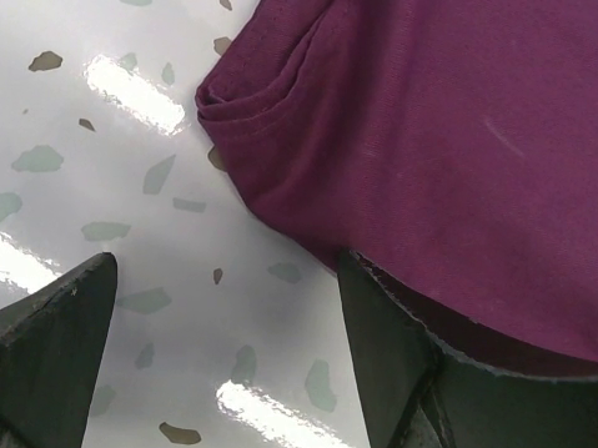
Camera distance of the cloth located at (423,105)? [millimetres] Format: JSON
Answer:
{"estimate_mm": 163}
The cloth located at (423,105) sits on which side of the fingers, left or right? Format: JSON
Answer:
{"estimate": "right"}
